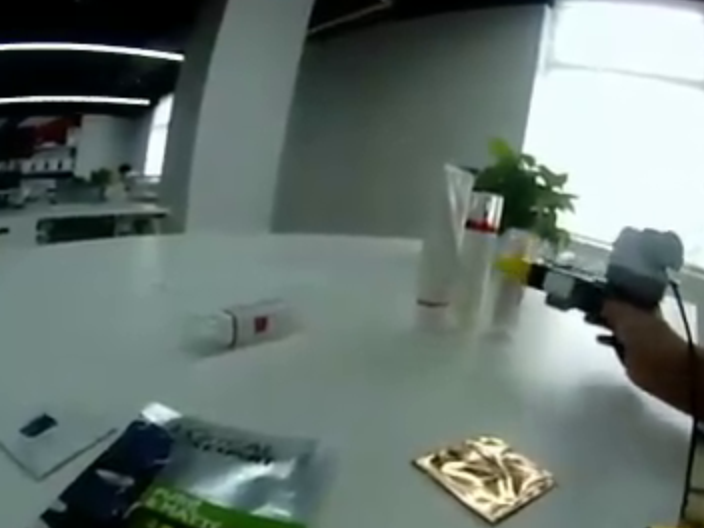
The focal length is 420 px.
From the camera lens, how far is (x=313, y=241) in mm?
1203

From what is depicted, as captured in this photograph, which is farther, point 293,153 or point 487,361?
point 293,153

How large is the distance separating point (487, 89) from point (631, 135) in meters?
0.982

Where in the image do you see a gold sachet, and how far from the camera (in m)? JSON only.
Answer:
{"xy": [485, 477], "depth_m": 0.197}

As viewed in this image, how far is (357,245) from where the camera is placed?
1252 mm

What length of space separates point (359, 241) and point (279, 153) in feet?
6.335

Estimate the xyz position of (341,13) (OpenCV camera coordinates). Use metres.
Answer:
(-0.183, -2.290, 3.361)

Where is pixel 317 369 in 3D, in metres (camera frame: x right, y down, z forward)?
(-0.028, 0.082, 0.326)

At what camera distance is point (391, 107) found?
308.8 cm

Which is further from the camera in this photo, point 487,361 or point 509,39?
point 509,39

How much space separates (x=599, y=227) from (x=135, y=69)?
17.312 ft

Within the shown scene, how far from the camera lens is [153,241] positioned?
94.3 cm

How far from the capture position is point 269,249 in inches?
36.95

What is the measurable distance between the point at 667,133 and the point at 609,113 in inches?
14.34

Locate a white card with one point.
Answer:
(45,435)

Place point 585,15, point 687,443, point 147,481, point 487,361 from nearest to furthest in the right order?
point 147,481 < point 687,443 < point 487,361 < point 585,15

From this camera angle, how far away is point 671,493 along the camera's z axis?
0.178 meters

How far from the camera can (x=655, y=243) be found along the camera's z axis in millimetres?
330

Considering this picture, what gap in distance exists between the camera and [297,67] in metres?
2.949
